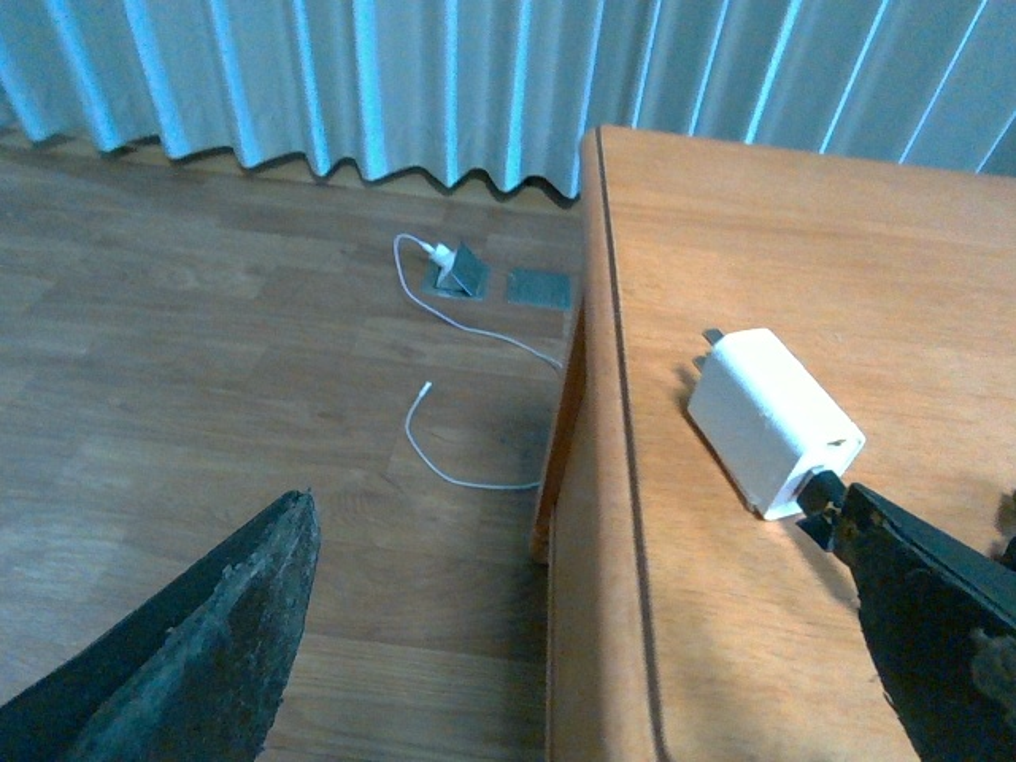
the charger @ column 773, row 427 width (real)	4.8 centimetres
